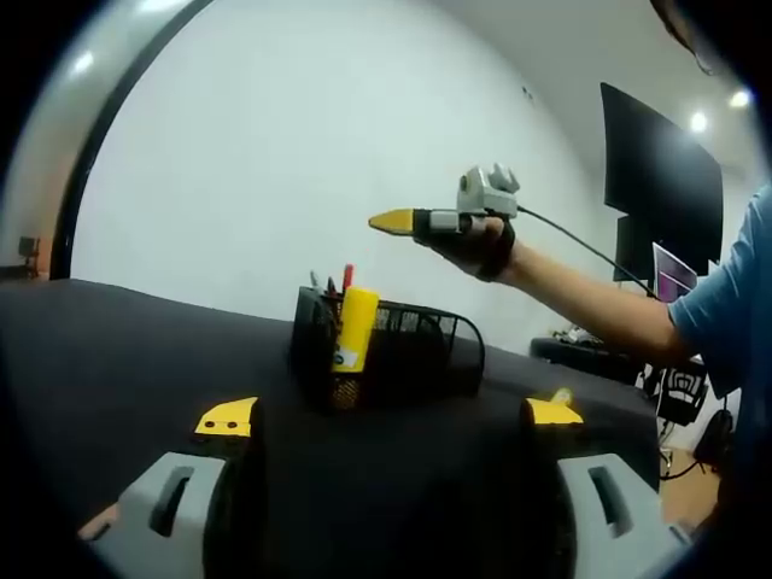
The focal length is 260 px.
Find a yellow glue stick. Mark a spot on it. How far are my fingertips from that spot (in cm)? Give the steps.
Where the fingertips would meet: at (387, 390), depth ≈ 12.4 cm
Yellow glue stick: at (360, 302), depth ≈ 21.4 cm
Ahead = object depth - fingertip depth = 21.4 - 12.4 = 9.0 cm
Right of the fingertips ≈ -2.4 cm
Down from the fingertips ≈ -4.1 cm
Total distance = √(ahead² + right² + down²) = √(9.0² + (-2.4)² + (-4.1)²) = 10.2 cm
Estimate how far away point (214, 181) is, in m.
0.442
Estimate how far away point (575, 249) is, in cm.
146.3
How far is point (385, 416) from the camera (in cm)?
22.3
